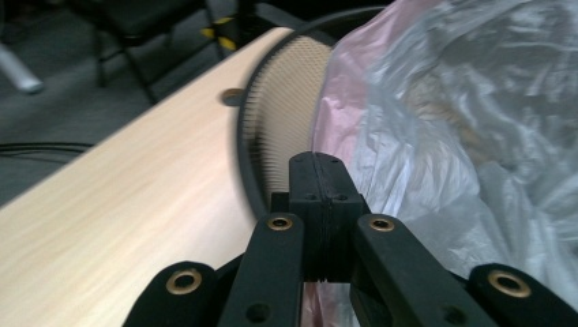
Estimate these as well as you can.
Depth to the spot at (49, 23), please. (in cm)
171.6 cm
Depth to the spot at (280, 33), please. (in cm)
66.1 cm
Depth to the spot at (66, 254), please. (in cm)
35.8 cm
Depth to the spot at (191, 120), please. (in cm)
49.6 cm
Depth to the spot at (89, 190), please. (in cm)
41.1 cm
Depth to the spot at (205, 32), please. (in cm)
172.4 cm
